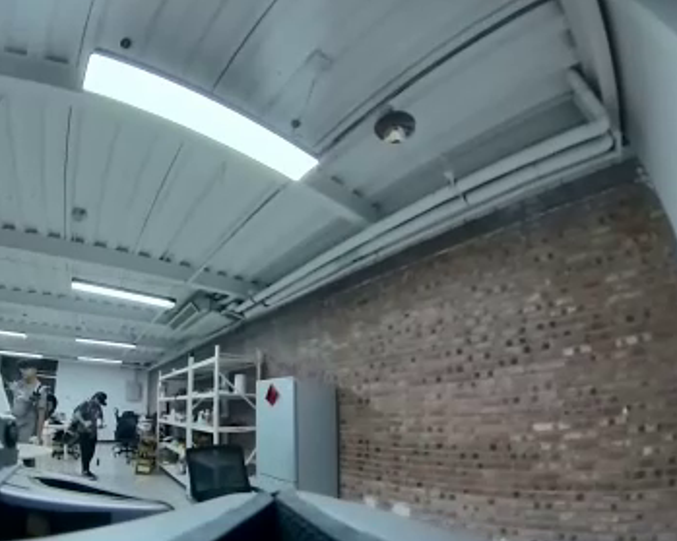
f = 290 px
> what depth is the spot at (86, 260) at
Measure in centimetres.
About 223.0 cm
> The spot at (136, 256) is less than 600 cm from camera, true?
Yes
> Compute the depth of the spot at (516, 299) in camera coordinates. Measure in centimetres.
About 178.9 cm
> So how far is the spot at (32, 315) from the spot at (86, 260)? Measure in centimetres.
About 270.8 cm
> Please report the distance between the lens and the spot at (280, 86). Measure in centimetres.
About 150.1 cm
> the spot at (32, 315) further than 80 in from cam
Yes
